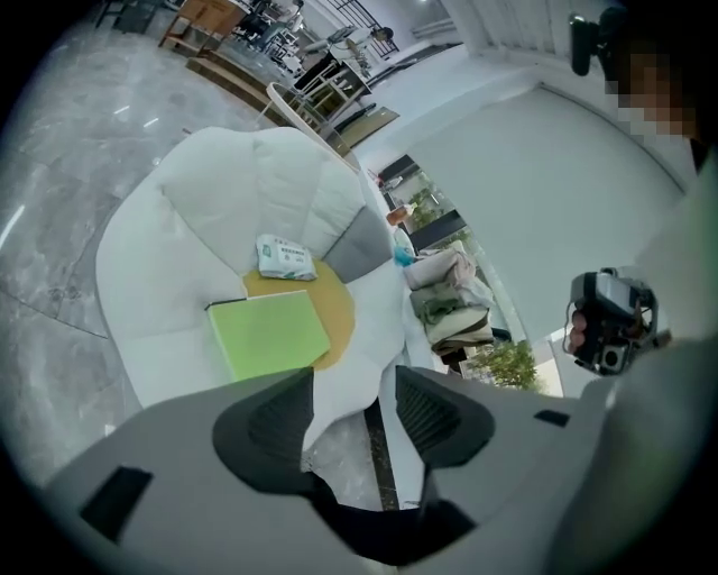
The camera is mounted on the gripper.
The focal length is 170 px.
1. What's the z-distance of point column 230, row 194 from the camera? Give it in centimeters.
28.1 cm
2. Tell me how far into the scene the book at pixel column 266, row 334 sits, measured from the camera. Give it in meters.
0.279 m
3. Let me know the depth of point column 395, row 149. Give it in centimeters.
132.3 cm
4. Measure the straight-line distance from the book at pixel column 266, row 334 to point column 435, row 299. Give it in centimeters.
53.4 cm
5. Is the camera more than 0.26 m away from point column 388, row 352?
yes
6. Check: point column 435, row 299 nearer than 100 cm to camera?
yes
